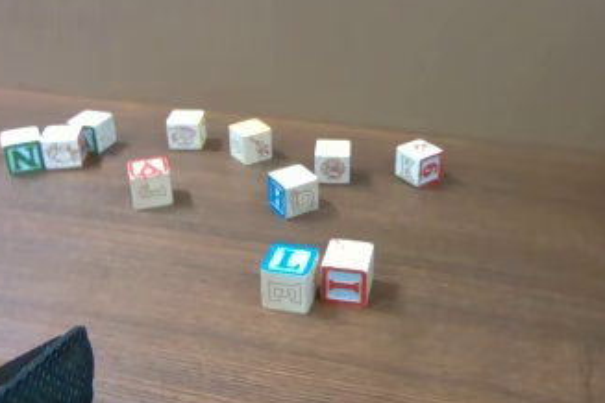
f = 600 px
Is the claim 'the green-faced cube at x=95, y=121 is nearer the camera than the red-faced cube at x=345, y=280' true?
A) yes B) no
B
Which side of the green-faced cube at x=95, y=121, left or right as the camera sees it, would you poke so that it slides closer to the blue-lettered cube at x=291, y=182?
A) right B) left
B
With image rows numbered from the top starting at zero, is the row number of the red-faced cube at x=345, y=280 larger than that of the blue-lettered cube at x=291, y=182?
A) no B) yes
B
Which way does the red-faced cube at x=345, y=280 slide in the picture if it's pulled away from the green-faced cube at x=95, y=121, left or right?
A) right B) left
A
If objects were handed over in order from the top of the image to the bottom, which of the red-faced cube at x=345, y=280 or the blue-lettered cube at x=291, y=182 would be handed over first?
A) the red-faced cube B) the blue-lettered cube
B
